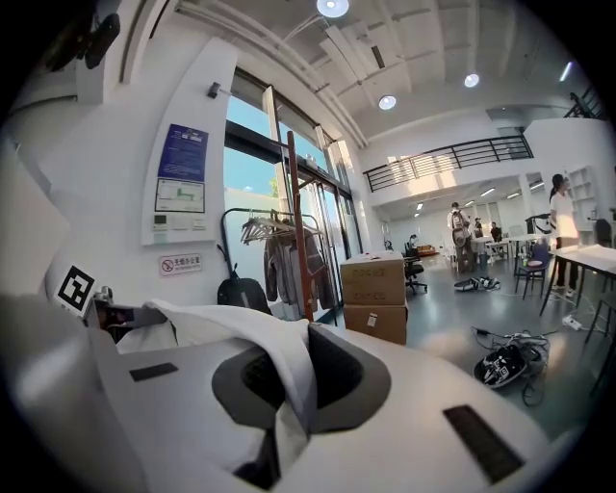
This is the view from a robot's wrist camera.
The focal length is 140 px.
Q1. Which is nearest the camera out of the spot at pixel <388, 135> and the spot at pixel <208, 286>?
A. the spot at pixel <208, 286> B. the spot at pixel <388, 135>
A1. A.

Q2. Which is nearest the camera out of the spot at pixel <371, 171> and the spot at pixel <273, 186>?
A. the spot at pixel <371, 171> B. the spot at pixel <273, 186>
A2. B.

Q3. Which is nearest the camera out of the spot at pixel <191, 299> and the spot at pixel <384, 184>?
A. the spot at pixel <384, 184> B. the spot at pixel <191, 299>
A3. B.

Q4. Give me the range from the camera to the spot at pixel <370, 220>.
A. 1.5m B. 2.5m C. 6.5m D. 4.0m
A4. D.

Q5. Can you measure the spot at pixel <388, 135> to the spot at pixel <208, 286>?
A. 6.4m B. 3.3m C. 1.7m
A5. A.

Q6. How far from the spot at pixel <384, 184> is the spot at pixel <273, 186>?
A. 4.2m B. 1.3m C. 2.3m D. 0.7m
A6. A.

